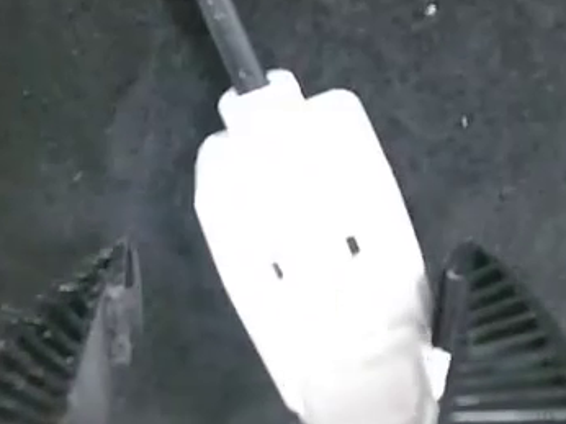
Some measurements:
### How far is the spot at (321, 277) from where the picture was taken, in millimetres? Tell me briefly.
About 111 millimeters.

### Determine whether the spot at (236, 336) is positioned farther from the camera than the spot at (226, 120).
Yes

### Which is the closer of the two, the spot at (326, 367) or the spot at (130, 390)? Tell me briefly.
The nearer one is the spot at (326, 367).

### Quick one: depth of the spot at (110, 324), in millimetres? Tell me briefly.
I'd estimate 117 millimeters.

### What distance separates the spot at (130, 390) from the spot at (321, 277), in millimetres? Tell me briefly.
Around 59 millimeters.

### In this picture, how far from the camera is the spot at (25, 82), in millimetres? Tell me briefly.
113 millimeters from the camera.

